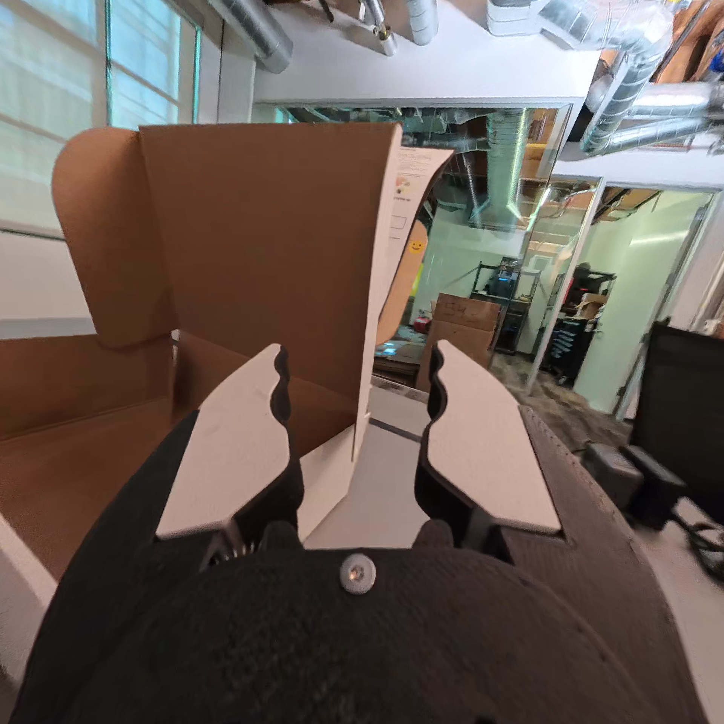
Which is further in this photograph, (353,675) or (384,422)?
(384,422)

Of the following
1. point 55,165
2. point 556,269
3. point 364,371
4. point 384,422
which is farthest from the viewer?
point 556,269

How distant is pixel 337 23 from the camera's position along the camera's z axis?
2.64 m

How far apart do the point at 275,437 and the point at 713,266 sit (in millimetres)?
4539

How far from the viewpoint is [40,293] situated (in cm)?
228.0

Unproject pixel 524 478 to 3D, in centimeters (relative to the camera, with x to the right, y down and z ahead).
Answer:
(3.7, 2.6, 6.9)

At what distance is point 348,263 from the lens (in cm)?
25.7

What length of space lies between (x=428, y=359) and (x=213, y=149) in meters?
2.75

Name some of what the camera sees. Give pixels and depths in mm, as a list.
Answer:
- upright lid [254,235]: 295 mm

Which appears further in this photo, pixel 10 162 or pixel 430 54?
pixel 430 54

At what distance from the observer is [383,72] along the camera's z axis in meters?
2.56

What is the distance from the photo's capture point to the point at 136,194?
32.9 centimetres

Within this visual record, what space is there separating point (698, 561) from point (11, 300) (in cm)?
344.8

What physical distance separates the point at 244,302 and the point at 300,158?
6.11 inches

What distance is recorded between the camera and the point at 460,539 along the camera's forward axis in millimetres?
68

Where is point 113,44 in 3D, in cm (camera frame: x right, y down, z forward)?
(-189.7, -242.4, 231.8)

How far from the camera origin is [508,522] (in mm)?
61

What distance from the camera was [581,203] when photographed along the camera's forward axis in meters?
3.69
